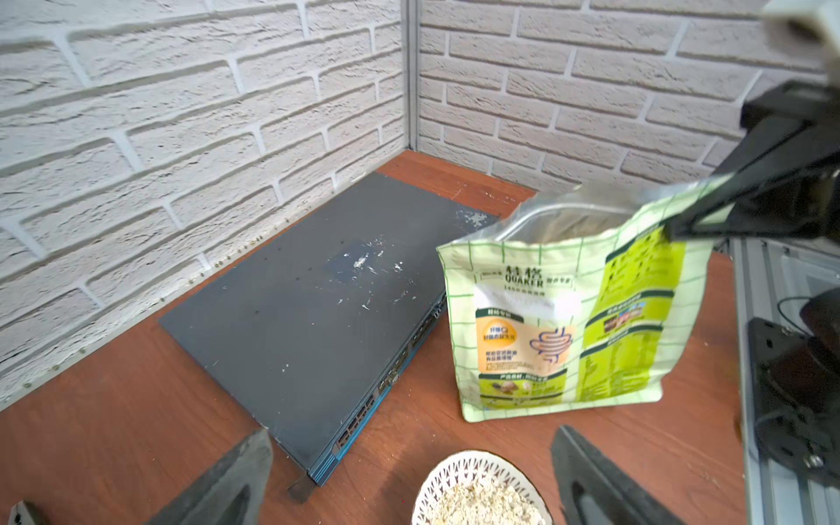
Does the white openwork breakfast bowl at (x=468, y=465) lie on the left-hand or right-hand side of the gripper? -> Looks like right.
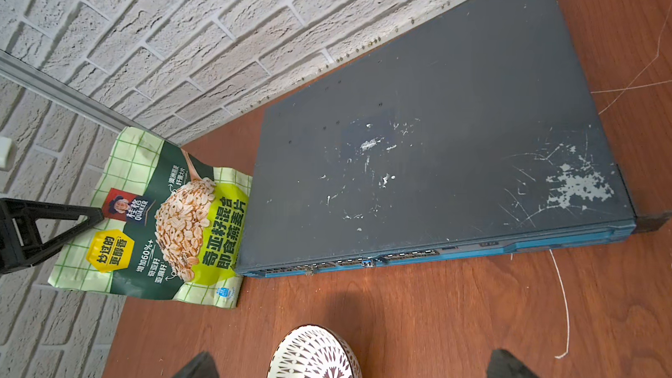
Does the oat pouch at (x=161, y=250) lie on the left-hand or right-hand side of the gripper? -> Looks like left.
